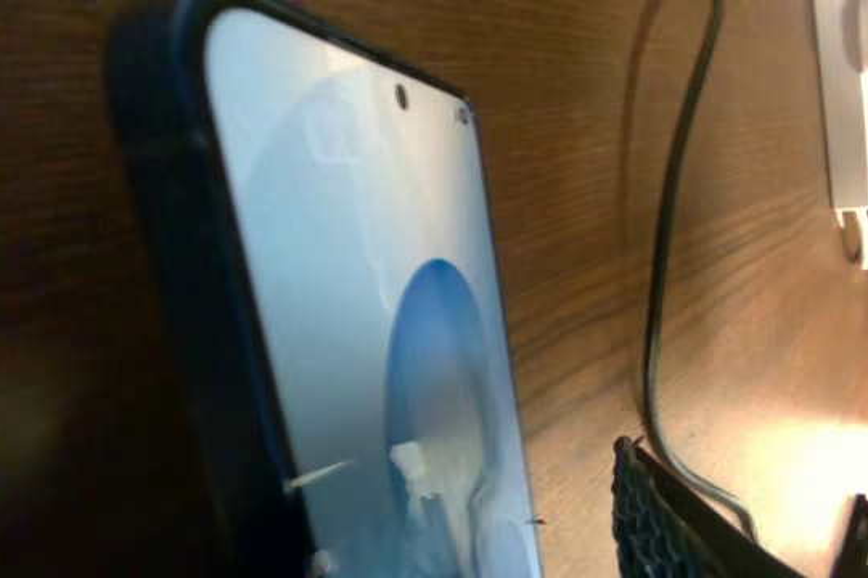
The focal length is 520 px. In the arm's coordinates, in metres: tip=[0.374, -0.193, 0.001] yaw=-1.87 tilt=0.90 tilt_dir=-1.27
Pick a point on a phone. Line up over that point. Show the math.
Phone: pixel (299, 143)
Going straight down, the gripper lands at: (459, 458)
Offset right in the picture ≈ -0.037 m
Offset up in the picture ≈ 0.053 m
Picture right, in the arm's axes = (cos(yaw), sin(yaw)) = (cos(-1.87), sin(-1.87)) = (-0.295, -0.956)
Picture up, in the arm's axes = (-sin(yaw), cos(yaw)) = (0.956, -0.295)
Move = offset right × picture right + offset up × picture up = -0.037 × (-0.295, -0.956) + 0.053 × (0.956, -0.295) = (0.062, 0.020) m
New position = tip + move = (0.374, -0.193) + (0.062, 0.020) = (0.436, -0.173) m
Distance to move = √(0.062² + 0.020²) = 0.065 m
Lined up before moving (within 0.02 m)? 0.065 ≥ 0.02, so no
